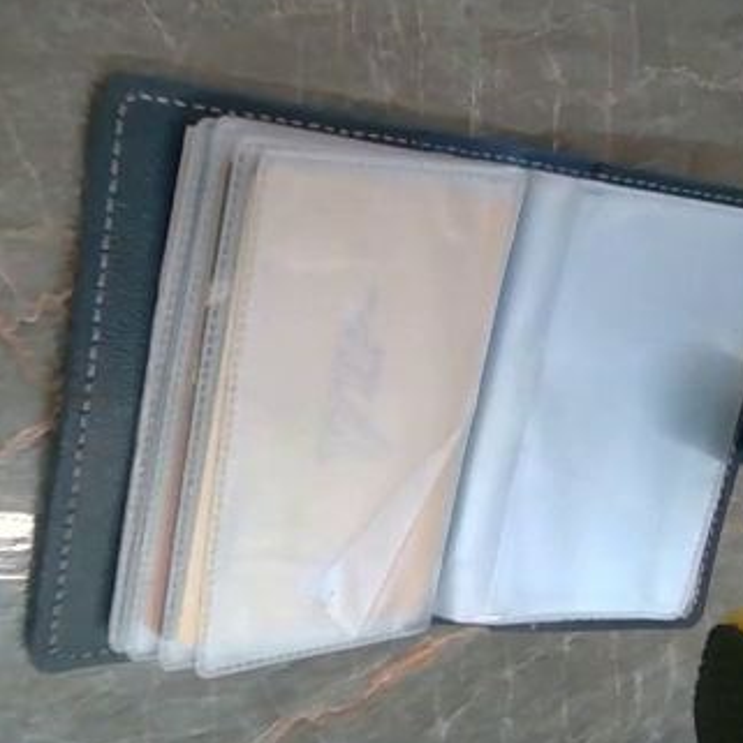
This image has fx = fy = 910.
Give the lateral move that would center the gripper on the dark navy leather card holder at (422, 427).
24 millimetres to the right
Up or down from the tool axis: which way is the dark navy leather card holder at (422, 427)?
down
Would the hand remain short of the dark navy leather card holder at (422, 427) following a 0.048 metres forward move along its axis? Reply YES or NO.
YES
